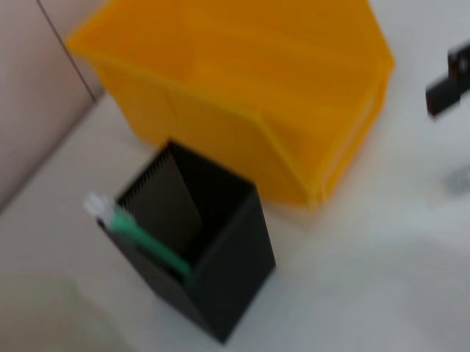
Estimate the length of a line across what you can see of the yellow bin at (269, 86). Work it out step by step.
Physical size ≈ 22.7 cm
Opposite edges: (118, 103), (382, 103)
Apparent size = 382 − 118 = 264 px
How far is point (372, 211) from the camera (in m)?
0.361
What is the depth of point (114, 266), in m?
0.377
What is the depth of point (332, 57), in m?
0.381
